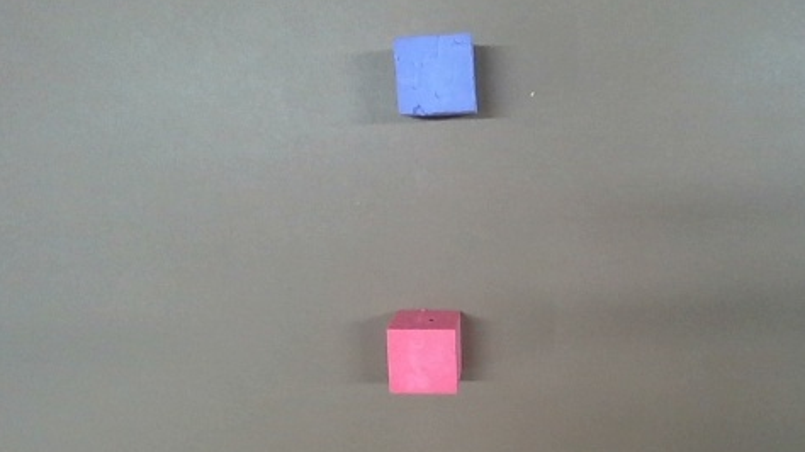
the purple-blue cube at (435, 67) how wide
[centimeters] Around 6.1 centimeters, I'd say.
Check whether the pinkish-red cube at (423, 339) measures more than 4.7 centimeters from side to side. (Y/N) Y
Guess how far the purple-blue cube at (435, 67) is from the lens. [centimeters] That's 51.6 centimeters.
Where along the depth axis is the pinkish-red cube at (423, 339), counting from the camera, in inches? Maybe 22.4 inches.
